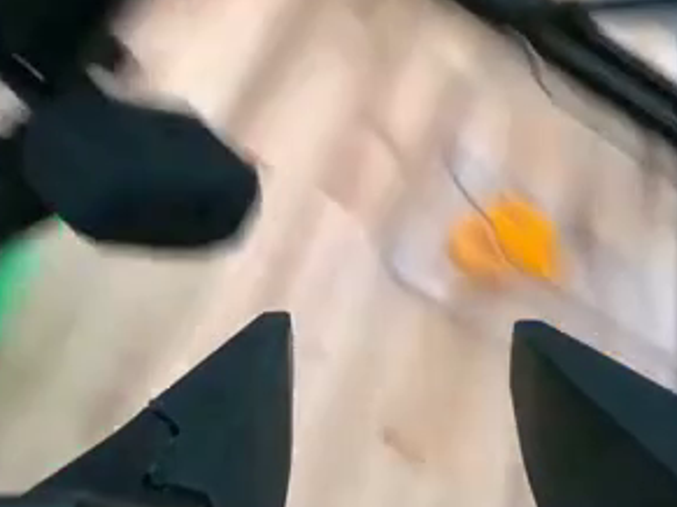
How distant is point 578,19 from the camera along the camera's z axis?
0.676m

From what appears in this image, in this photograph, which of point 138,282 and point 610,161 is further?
point 610,161

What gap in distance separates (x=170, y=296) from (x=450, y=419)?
191 mm

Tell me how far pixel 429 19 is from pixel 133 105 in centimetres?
50.4

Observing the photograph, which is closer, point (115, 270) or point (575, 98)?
point (115, 270)

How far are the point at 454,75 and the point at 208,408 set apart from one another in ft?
1.977

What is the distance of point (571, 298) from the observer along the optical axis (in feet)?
1.906

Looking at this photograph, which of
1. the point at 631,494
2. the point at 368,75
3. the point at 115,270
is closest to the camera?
the point at 631,494

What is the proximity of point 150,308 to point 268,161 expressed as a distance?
5.46 inches

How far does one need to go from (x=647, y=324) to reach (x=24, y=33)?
53.4 cm

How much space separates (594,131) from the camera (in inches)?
27.45

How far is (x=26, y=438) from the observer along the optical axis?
369mm

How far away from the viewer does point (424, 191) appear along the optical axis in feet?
1.848

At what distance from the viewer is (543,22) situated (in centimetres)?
68.5

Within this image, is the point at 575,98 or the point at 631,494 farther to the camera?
the point at 575,98

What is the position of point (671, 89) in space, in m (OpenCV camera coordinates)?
(0.330, -0.163, 0.737)

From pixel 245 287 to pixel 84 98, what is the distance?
0.263 metres

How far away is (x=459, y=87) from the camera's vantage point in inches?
25.17

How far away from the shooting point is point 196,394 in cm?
7.9

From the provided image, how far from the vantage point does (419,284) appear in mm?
521

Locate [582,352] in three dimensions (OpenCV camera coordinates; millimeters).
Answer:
(30, 12, 93)

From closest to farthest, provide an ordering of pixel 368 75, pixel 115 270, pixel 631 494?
pixel 631 494 → pixel 115 270 → pixel 368 75

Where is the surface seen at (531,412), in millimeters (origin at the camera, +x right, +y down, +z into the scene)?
(24, 20, 96)
